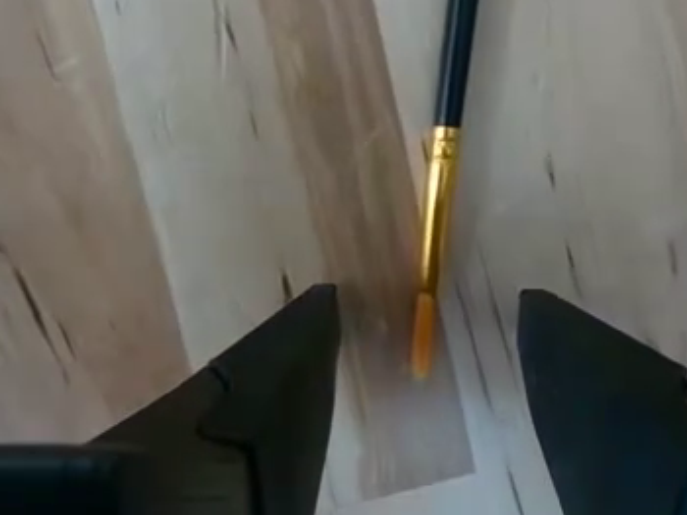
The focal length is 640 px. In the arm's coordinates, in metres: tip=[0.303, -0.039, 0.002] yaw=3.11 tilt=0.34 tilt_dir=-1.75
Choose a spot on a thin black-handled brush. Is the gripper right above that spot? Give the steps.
Thin black-handled brush: at (452, 77)
Spot straight below the gripper: (431, 328)
Error right in the picture ~ 0.002 m
Error up in the picture ~ 0.040 m
Picture right, in the arm's axes = (cos(yaw), sin(yaw)) = (cos(3.11), sin(3.11)) = (-1.000, 0.032)
Picture up, in the arm's axes = (-sin(yaw), cos(yaw)) = (-0.032, -1.000)
Move = error right * picture right + error up * picture up = 0.002 * (-1.000, 0.032) + 0.040 * (-0.032, -1.000) = (-0.003, -0.040) m
Goal = tip + move = (0.303, -0.039) + (-0.003, -0.040) = (0.300, -0.079) m
Distance to move = sqrt((-0.003)**2 + (-0.040)**2) = 0.040 m
Lined up (within 0.02 m)? 0.040 >= 0.02, so no
